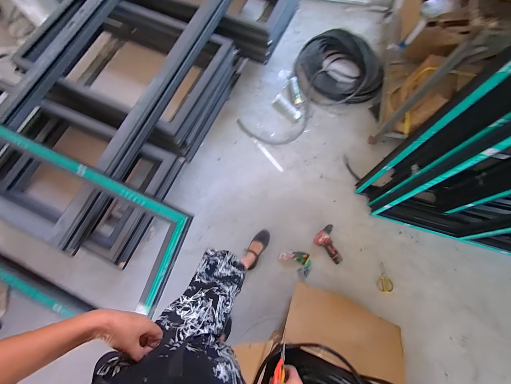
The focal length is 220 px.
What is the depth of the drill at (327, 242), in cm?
134.3
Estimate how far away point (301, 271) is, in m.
1.30
